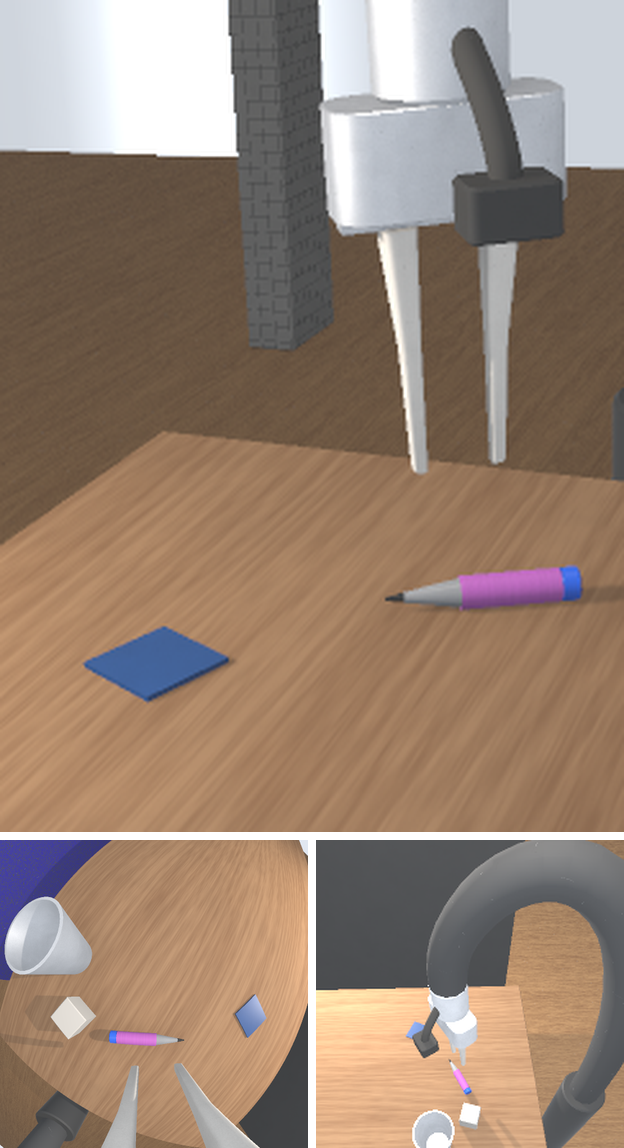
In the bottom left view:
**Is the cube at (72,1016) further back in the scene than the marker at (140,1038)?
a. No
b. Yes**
a

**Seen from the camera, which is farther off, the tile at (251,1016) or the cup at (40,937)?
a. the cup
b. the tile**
b

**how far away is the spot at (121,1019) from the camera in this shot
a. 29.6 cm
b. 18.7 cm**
b

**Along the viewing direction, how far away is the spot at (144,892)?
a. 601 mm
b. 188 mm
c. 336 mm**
b

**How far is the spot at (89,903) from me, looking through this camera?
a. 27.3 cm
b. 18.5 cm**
b

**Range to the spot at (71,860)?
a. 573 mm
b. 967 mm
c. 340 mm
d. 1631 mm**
c

